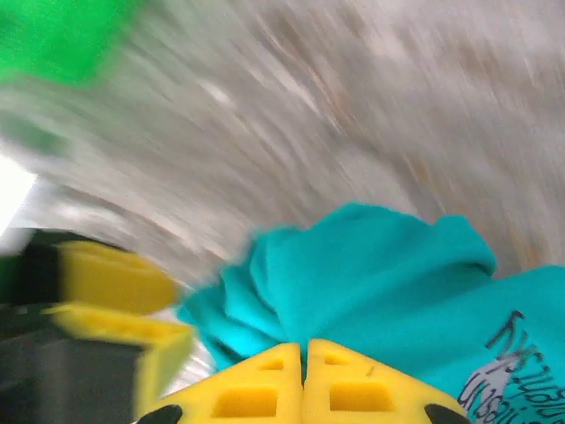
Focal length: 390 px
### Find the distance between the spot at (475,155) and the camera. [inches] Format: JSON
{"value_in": 11.2}

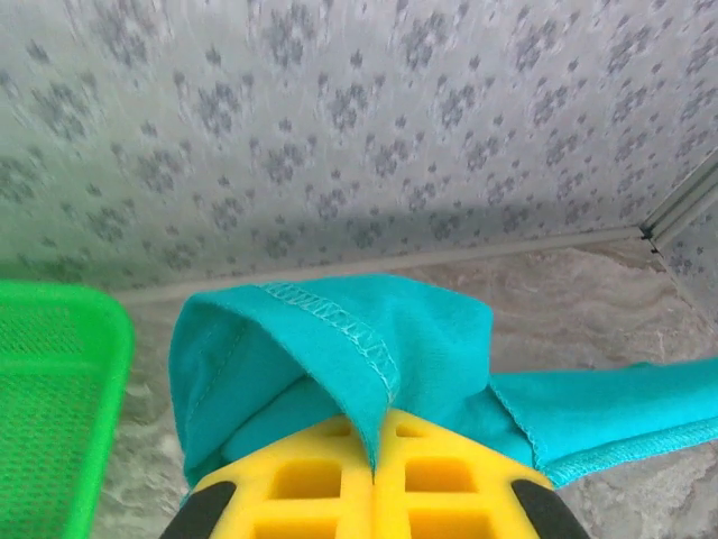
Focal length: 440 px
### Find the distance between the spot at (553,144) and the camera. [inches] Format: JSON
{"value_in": 21.0}

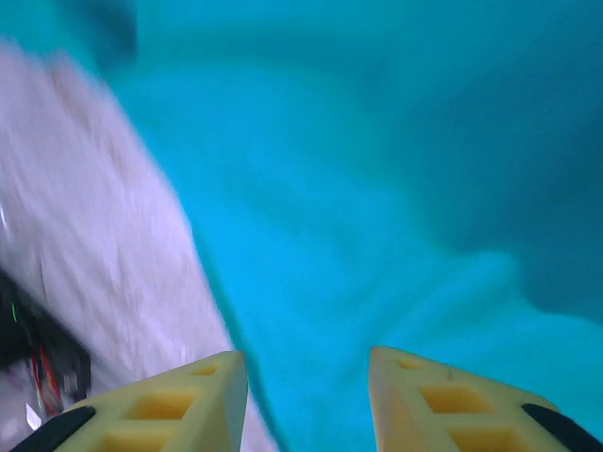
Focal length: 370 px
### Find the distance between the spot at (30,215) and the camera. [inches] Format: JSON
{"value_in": 12.9}

